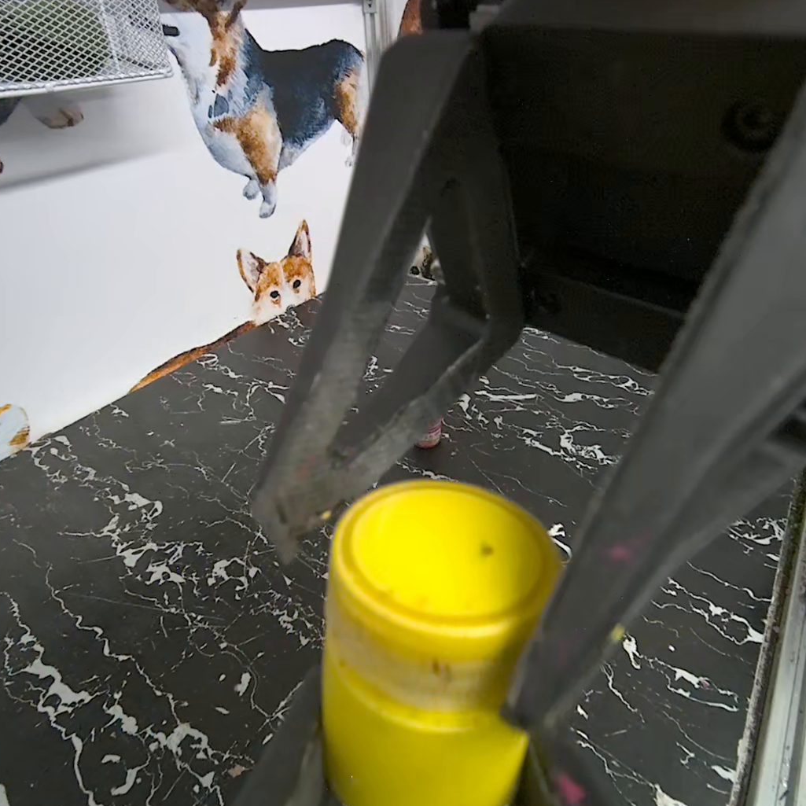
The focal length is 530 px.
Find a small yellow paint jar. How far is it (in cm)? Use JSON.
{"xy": [443, 559], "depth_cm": 6.9}
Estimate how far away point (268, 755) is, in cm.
7.3
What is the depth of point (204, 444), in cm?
57.9
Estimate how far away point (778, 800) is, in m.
0.32
